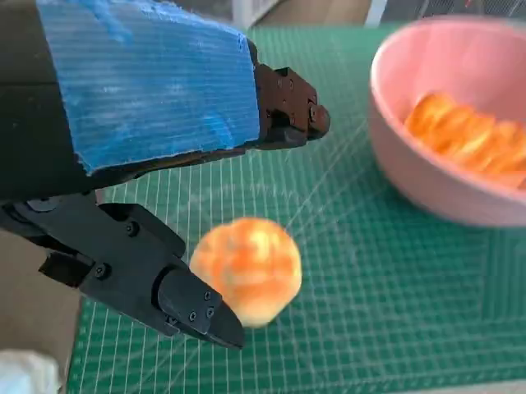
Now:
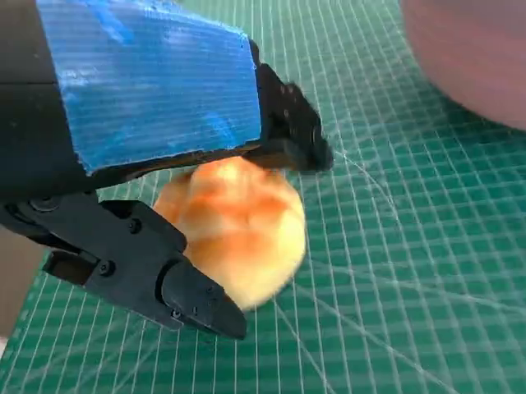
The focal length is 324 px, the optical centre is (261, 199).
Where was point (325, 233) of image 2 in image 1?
[309, 271]
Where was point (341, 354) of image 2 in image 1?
[321, 353]
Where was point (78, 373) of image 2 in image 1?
[139, 373]
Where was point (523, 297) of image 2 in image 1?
[423, 316]
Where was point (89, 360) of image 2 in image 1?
[146, 364]
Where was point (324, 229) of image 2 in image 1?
[308, 267]
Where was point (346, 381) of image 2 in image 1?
[324, 369]
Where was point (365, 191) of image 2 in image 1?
[335, 241]
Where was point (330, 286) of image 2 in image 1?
[314, 309]
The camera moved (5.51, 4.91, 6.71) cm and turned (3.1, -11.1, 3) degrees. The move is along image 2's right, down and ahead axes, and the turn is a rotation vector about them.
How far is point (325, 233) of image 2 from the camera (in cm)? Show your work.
Same point in image 1: (309, 271)
Lens distortion: small
Without the rotation = (309, 271) rotated by (-3.1, 11.1, -3) degrees = (382, 289)
Disparity in x = 382 - 325 = 57 px
Pixels from centre = 382 - 261 = 121 px
Depth = (focal length * move right - pixels from centre * move ahead) / disparity = (324 * 5.51 - 121 * 6.71) / 57 = (1785.24 - 811.91) / 57 = 973.33 / 57 = 17.1 cm
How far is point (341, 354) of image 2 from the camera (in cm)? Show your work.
Same point in image 1: (321, 353)
Lens distortion: small
Without the rotation = (321, 353) rotated by (-3.1, 11.1, -3) degrees = (401, 380)
Disparity in x = 401 - 341 = 60 px
Pixels from centre = 401 - 261 = 140 px
Depth = (focal length * move right - pixels from centre * move ahead) / disparity = (324 * 5.51 - 140 * 6.71) / 60 = (1785.24 - 939.4) / 60 = 845.84 / 60 = 14.1 cm
